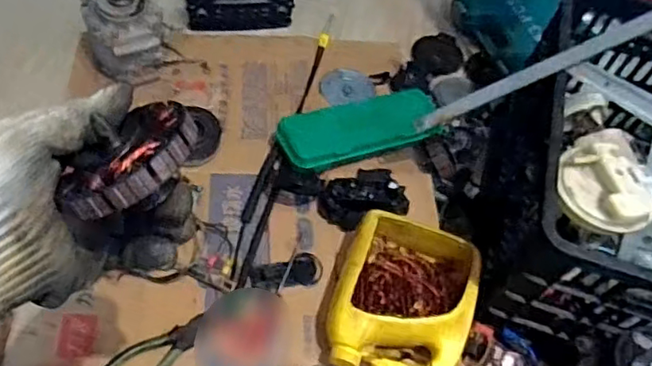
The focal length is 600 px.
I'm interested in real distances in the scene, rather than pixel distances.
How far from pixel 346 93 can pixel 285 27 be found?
0.689ft

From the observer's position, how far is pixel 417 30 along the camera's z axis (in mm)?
1252

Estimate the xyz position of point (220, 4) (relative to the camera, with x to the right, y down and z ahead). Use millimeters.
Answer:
(-207, -350, 1152)

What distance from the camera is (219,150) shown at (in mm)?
1007

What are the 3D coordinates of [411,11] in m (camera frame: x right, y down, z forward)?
(0.176, -0.361, 1.286)

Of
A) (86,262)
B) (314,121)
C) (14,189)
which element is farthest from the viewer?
(314,121)

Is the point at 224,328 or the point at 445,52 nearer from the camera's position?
the point at 224,328

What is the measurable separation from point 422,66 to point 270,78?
0.951ft

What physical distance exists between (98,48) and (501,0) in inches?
30.95

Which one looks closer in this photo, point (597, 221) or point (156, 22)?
point (597, 221)

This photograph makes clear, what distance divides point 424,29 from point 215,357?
31.40 inches

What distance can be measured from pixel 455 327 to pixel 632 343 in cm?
19.9

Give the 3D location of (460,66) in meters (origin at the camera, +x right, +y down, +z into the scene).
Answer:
(0.261, -0.230, 1.212)

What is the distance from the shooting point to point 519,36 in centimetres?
119.8

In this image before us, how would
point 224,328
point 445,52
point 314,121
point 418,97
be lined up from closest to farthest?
point 224,328 < point 314,121 < point 418,97 < point 445,52

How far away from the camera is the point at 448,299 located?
0.879m

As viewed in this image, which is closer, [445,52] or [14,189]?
[14,189]

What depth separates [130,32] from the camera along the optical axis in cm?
99.0

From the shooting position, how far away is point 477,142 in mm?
1103

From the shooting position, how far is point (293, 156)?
38.02 inches

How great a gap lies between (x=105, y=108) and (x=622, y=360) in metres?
0.643

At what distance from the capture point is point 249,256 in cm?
89.2

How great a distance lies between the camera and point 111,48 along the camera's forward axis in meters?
0.991
